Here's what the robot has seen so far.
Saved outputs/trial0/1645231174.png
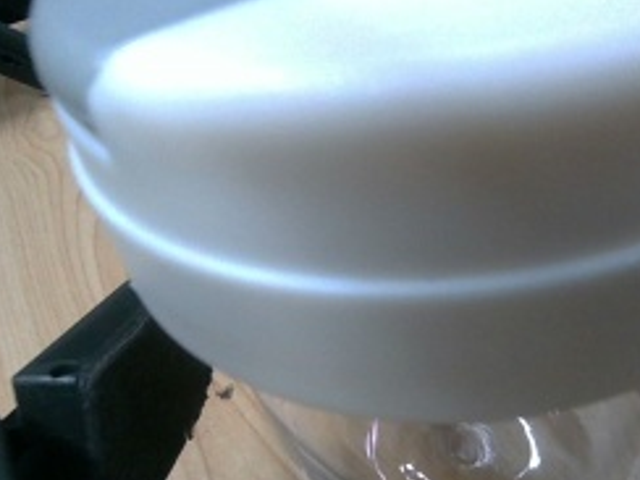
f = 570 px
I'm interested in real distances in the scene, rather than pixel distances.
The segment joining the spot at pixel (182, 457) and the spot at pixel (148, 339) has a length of 86 mm.
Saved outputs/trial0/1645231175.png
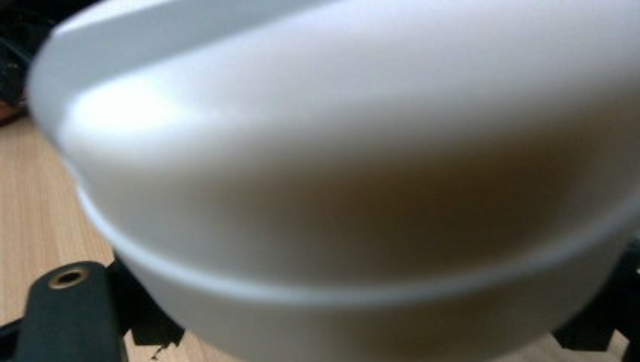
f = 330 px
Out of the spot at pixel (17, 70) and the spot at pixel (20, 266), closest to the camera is the spot at pixel (20, 266).
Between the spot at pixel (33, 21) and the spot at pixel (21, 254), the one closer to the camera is the spot at pixel (21, 254).
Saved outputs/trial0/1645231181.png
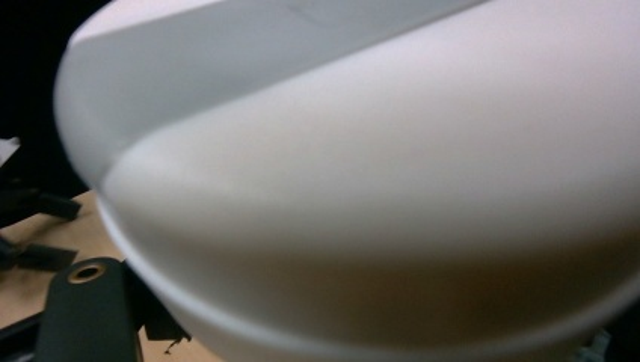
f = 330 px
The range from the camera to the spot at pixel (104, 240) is 368 mm.
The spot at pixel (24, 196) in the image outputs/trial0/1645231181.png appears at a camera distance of 355 mm.
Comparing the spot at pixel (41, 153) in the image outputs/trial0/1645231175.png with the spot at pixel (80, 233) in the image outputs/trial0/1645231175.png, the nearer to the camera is the spot at pixel (80, 233) in the image outputs/trial0/1645231175.png.
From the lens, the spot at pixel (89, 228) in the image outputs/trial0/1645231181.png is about 386 mm away.
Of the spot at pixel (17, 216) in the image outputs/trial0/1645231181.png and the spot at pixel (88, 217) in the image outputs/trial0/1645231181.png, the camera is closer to the spot at pixel (17, 216) in the image outputs/trial0/1645231181.png.
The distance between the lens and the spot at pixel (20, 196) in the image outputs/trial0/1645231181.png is 352 mm.
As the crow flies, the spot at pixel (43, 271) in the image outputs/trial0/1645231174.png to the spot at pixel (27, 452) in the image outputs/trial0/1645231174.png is 166 mm.
